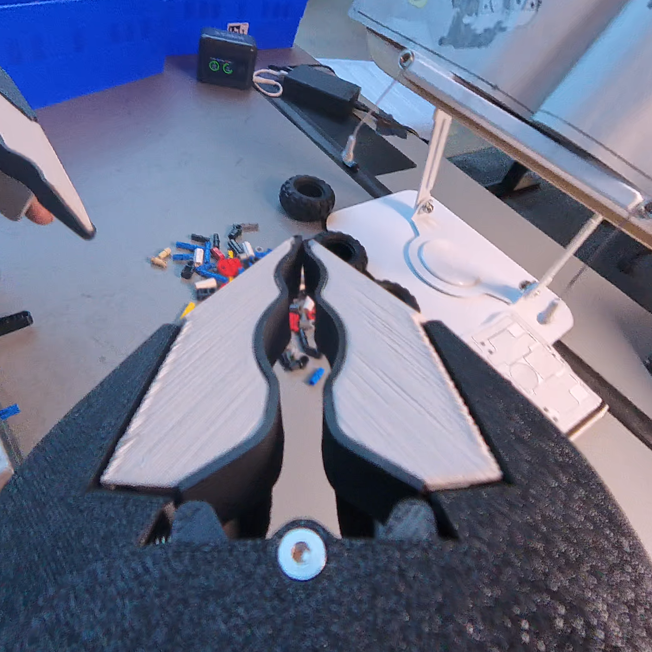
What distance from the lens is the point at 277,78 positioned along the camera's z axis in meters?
0.595

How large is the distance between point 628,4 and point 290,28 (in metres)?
0.599

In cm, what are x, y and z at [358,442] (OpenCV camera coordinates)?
(0.5, 1.9, 7.2)

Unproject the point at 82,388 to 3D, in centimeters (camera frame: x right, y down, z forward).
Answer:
(-15.0, 3.7, 25.5)

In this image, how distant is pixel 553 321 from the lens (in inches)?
16.21

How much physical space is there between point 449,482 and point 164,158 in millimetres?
444

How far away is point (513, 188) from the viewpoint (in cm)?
205.8

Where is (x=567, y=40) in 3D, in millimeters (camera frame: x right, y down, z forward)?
(148, -176, 247)

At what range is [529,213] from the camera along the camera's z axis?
201.6cm

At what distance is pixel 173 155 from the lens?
0.423 meters

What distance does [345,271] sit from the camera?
0.115 m

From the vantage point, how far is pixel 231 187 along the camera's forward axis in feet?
1.365

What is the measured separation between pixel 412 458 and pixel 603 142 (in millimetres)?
251

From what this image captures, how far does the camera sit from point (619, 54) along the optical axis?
227 millimetres

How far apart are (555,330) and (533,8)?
0.266m

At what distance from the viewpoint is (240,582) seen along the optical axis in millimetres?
52
